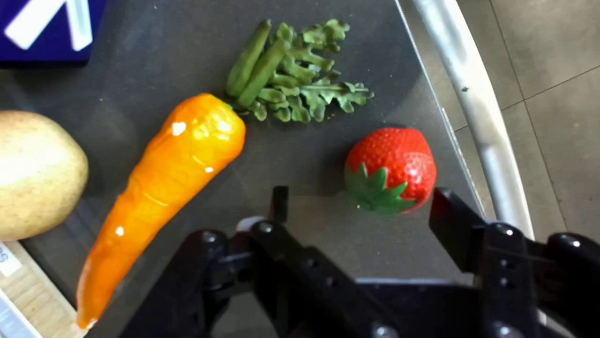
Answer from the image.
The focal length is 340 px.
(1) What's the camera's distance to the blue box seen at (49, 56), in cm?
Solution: 16 cm.
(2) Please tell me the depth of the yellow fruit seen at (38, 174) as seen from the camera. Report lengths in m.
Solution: 0.17 m.
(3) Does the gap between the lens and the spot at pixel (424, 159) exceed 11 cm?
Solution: Yes.
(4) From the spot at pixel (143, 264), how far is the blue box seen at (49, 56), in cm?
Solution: 14 cm.
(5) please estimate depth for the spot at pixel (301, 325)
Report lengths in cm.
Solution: 8 cm.
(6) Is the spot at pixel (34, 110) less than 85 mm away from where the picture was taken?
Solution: No.
